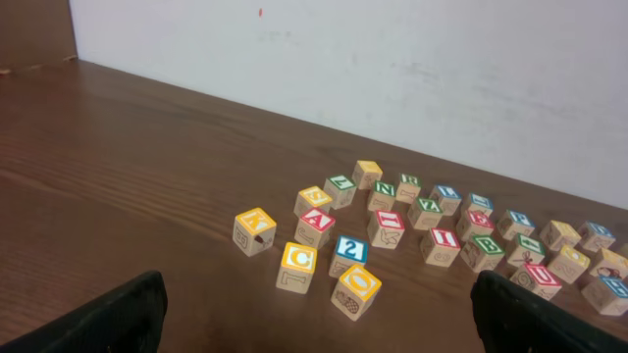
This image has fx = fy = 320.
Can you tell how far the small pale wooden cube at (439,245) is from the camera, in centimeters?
34.4
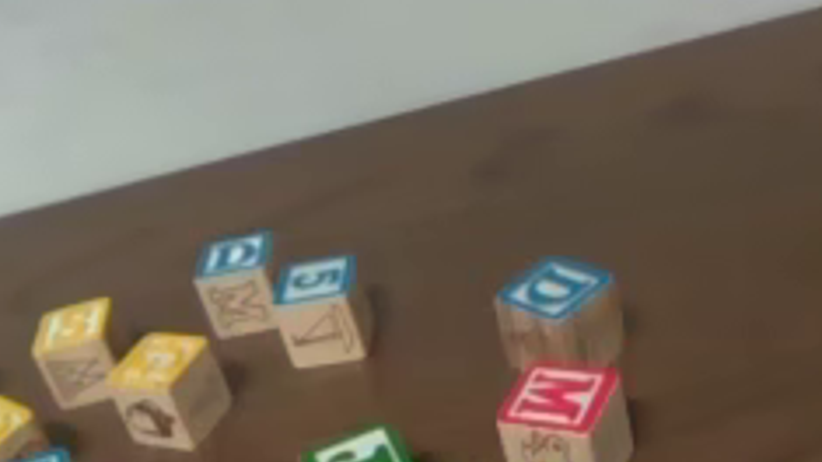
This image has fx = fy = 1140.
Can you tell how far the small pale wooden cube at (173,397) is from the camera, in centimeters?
40.5
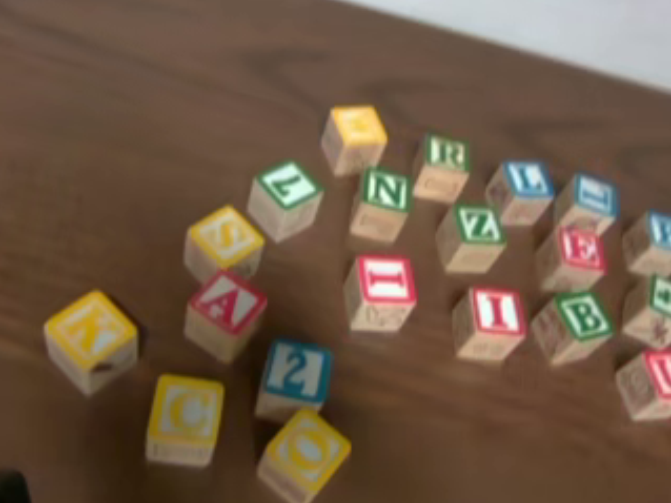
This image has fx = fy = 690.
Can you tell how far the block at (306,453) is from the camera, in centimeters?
30.6
